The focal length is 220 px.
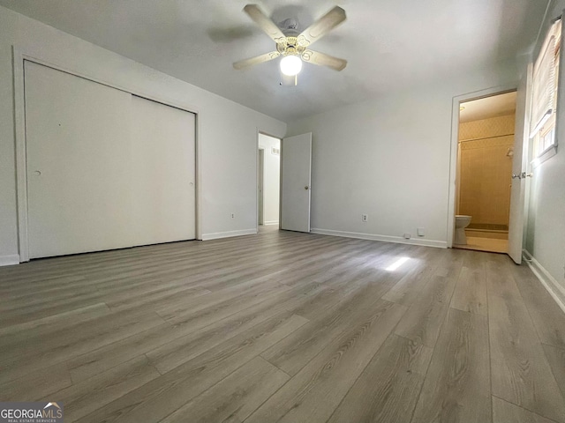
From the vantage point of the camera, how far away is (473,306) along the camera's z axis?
137 cm

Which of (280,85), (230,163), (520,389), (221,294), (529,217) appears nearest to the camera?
(520,389)

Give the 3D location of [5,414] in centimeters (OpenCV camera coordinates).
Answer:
(-83, 61, 66)

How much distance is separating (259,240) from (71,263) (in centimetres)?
232

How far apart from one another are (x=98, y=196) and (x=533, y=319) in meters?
4.02

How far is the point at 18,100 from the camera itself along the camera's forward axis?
7.19ft

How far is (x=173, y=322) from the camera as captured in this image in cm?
115

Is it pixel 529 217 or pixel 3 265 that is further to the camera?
pixel 529 217

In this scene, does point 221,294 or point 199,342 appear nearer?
point 199,342

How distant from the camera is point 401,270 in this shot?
2.10 meters

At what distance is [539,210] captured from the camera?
217 cm

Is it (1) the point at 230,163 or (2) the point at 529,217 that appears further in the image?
(1) the point at 230,163

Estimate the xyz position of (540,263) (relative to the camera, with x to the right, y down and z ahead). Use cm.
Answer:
(234, 48, 199)

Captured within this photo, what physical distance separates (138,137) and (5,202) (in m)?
1.48

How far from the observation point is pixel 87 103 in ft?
8.53

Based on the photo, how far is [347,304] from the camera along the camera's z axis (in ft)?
4.54

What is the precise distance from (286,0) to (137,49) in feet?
6.35

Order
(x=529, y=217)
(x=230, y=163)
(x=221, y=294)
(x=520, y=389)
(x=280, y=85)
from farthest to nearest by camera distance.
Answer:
(x=230, y=163), (x=280, y=85), (x=529, y=217), (x=221, y=294), (x=520, y=389)

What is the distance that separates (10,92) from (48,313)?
7.84 feet

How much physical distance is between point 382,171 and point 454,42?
1.79 metres

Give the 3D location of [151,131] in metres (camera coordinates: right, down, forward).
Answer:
(-1.90, -1.16, 3.20)

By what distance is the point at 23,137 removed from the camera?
2.23 m

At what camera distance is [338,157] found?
14.0 feet
